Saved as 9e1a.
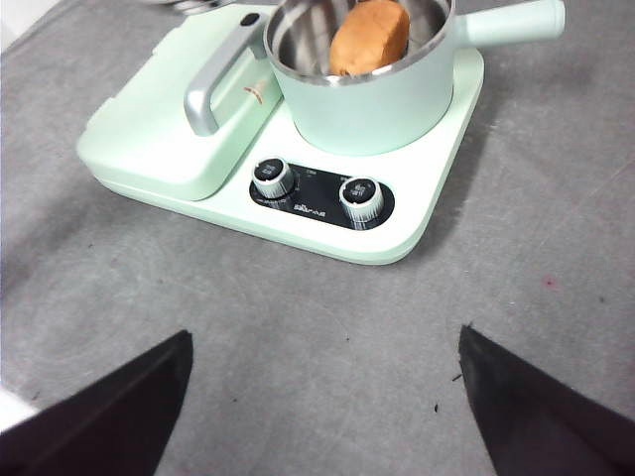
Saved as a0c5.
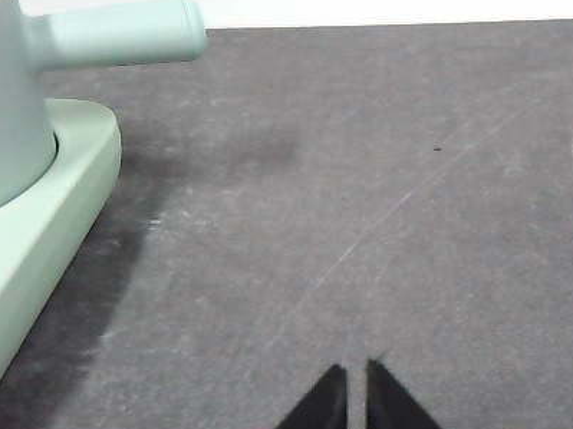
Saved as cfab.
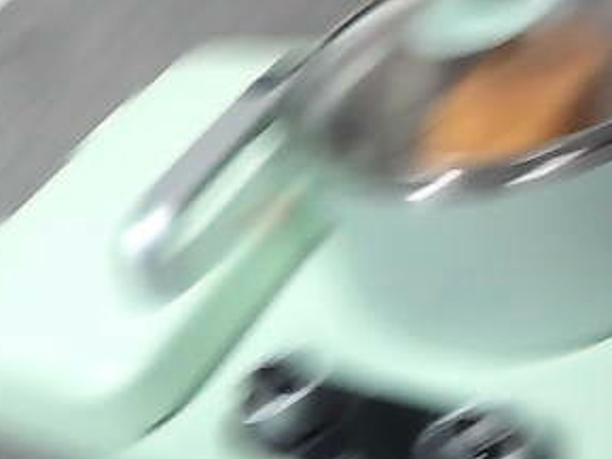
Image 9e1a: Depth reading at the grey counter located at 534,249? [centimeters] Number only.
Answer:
37.0
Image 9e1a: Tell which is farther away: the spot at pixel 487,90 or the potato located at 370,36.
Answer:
spot at pixel 487,90
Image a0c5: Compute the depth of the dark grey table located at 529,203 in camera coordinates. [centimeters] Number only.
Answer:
38.0
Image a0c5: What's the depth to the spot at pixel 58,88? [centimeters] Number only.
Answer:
57.8
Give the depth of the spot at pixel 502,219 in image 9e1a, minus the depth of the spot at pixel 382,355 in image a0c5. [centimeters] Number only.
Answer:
10.8
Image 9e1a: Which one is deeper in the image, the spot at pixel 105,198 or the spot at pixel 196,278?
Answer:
spot at pixel 105,198
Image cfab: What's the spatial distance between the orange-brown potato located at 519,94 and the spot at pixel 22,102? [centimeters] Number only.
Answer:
57.0
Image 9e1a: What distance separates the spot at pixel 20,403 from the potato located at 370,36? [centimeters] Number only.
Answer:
43.5
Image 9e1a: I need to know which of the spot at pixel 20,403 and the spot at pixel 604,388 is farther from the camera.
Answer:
spot at pixel 20,403
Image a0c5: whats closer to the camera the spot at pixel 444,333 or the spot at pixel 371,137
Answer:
spot at pixel 444,333
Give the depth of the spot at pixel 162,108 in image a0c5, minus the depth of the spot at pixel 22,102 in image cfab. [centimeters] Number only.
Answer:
-30.8
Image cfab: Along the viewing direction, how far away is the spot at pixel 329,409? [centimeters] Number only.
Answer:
37.9
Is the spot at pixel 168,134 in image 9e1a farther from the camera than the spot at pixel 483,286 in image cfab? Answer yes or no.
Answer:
Yes.
